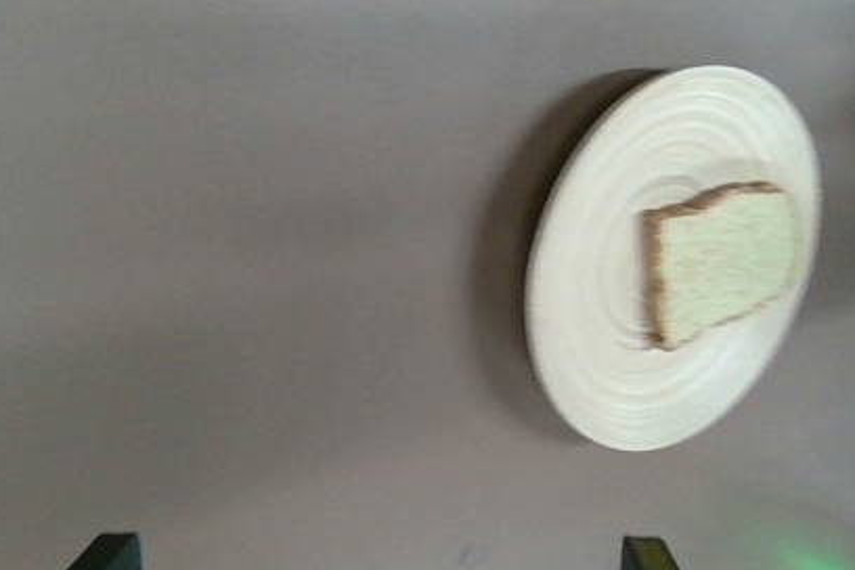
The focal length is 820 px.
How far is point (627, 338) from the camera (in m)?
0.64
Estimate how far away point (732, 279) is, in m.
0.65
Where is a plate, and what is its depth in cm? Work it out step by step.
Location: (707, 126)
Edge pixels: (609, 444), (734, 71)
Size in pixels = √((734 - 609)² + (444 - 71)²) = 393 px
Actual size ≈ 29.2 cm
Depth = focal length · actual size / size in pixels = 820 · 29.2 / 393 = 60.9 cm
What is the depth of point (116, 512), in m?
0.47
